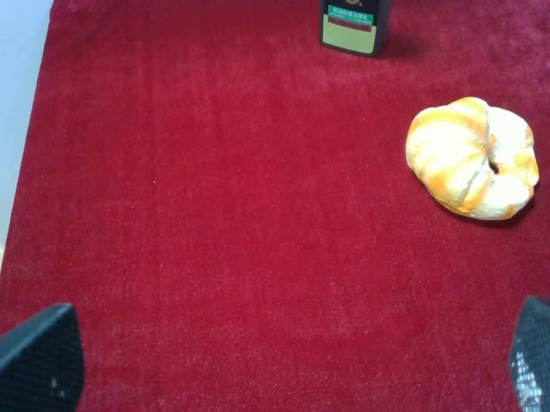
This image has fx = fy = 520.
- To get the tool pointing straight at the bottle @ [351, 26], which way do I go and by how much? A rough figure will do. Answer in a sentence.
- Shift it 3 in to the right and 2 in up.
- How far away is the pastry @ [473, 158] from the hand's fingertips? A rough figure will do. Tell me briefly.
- Around 13 in, I'd say.
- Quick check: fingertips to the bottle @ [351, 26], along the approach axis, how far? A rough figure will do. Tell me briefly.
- Something like 17 in.
